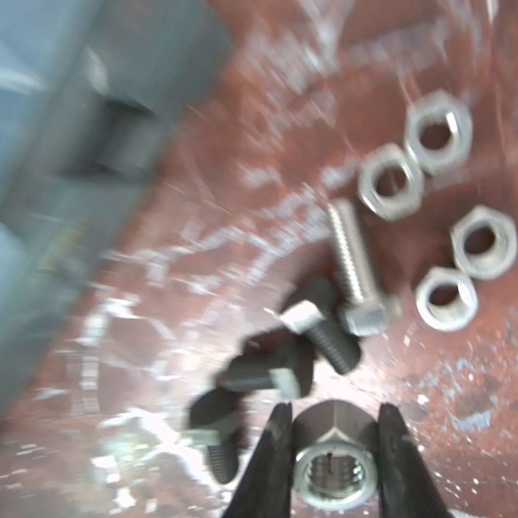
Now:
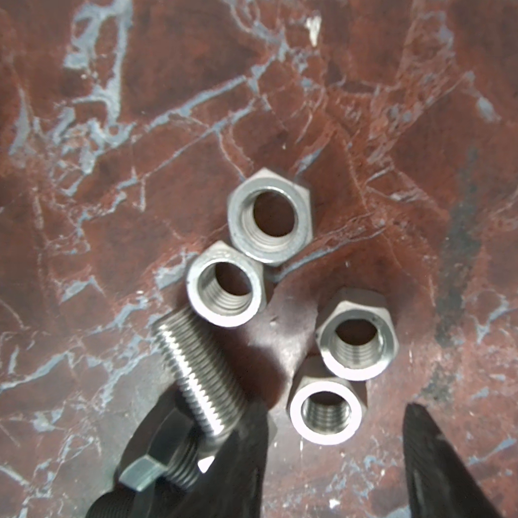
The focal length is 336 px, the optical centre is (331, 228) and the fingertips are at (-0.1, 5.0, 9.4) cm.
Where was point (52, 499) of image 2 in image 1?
[188, 356]
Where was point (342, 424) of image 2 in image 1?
[456, 315]
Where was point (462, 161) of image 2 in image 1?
out of view
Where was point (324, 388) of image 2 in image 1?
[448, 282]
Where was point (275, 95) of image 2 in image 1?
[452, 48]
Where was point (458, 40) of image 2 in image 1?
out of view
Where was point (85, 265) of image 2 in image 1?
[271, 159]
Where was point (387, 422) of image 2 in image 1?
[483, 331]
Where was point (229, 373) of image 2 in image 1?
[371, 259]
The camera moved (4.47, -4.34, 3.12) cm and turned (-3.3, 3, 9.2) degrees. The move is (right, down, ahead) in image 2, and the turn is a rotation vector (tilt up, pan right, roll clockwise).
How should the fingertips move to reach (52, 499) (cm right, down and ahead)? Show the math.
In image 1: (188, 356)
Lens distortion: small
With the camera's turn undone = (188, 356) rotated by (3.3, -3, -9.2) degrees = (191, 359)
Parallax in y = 359 - 499 = -140 px
Pixels from centre = 359 - 228 = 131 px
Depth = (focal length · move down - pixels from centre · move ahead) / parallax = (336 · (-4.34) - 131 · 3.12) / (-140) = (-1458.24 - 408.72) / (-140) = -1866.96 / (-140) = 13.3 cm
Right of the camera ≈ -11.1 cm
Down from the camera ≈ 10.1 cm
Offset = (right, down, depth) - fingertips = (-11.1, 10.1, 13.3) - (-0.1, 5.0, 9.4) = (-11.0, 5.1, 3.9) cm
Between the fingers? no
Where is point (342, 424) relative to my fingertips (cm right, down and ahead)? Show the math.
In image 1: (456, 315)
Lens distortion: small
With the camera's turn undone = (456, 315) rotated by (3.3, -3, -9.2) degrees = (445, 274)
Parallax in y = 274 - 424 = -150 px
Pixels from centre = 274 - 228 = 46 px
Depth = (focal length · move down - pixels from centre · move ahead) / parallax = (336 · (-4.34) - 46 · 3.12) / (-150) = (-1458.24 - 143.52) / (-150) = -1601.76 / (-150) = 10.7 cm
Right of the camera ≈ 0.4 cm
Down from the camera ≈ 5.9 cm
Offset = (right, down, depth) - fingertips = (0.4, 5.9, 10.7) - (-0.1, 5.0, 9.4) = (0.5, 0.9, 1.3) cm
Between the fingers? maybe
